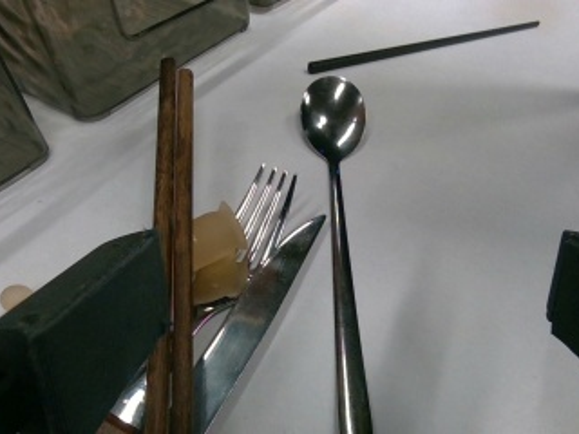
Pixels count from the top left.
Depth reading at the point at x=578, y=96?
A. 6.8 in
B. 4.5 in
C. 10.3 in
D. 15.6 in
C
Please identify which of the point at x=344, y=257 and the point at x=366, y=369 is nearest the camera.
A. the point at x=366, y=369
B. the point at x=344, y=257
A
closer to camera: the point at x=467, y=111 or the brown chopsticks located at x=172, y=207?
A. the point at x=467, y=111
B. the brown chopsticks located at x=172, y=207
B
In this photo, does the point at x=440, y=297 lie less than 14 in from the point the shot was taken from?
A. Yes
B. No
A
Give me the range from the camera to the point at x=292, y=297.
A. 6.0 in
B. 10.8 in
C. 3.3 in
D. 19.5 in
A
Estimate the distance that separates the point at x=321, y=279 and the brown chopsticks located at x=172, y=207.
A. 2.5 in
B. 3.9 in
A
